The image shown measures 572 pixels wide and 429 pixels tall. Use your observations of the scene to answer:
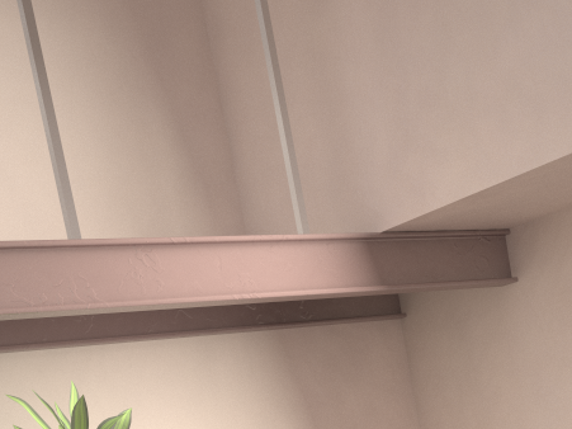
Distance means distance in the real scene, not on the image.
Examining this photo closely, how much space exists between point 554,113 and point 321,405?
1747 mm

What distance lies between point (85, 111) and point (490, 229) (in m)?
1.60

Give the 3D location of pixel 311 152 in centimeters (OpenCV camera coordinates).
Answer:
(10, -22, 472)

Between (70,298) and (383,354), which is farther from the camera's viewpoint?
(383,354)

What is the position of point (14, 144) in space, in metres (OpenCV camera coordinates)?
(-0.97, -0.22, 4.60)

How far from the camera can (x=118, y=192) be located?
189 inches

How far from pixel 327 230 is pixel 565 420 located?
1.19m

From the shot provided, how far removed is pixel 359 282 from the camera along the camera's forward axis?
14.2ft

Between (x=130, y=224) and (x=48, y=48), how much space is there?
26.0 inches

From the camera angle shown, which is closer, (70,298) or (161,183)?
(70,298)

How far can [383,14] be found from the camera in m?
4.38

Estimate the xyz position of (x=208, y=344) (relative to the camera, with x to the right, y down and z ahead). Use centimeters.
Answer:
(-31, 50, 471)

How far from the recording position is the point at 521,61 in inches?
152

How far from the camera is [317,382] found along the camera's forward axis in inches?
196

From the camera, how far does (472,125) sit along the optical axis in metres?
4.04

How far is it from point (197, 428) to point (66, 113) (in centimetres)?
124

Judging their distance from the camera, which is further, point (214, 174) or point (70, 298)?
point (214, 174)

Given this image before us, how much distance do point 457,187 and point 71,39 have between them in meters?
1.65

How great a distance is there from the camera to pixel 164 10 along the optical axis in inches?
203

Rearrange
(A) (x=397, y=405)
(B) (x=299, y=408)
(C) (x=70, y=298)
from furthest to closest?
1. (A) (x=397, y=405)
2. (B) (x=299, y=408)
3. (C) (x=70, y=298)

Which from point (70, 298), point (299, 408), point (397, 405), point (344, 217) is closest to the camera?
point (70, 298)

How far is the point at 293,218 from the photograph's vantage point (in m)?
4.83

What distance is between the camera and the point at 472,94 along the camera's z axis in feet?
13.3
